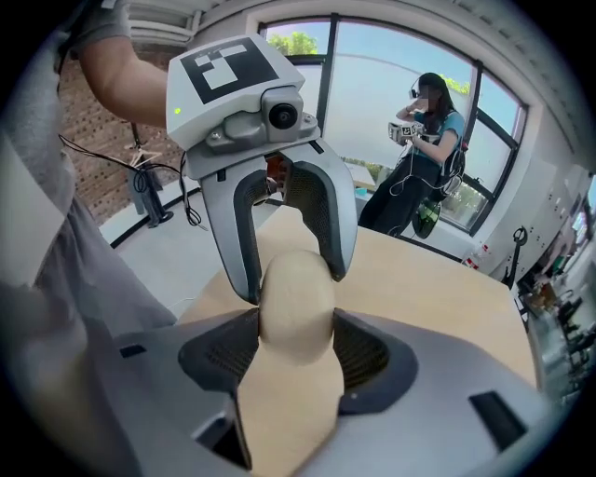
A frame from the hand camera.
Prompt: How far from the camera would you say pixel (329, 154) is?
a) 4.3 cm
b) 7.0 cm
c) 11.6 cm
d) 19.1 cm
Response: c) 11.6 cm

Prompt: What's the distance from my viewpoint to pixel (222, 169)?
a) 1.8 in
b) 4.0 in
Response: b) 4.0 in

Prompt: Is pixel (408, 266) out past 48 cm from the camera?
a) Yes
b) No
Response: b) No

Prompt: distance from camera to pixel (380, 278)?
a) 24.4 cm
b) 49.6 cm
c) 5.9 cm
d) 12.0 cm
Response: a) 24.4 cm

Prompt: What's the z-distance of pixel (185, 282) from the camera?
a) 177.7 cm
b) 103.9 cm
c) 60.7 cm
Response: b) 103.9 cm

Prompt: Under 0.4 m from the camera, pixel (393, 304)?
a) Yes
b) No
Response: a) Yes

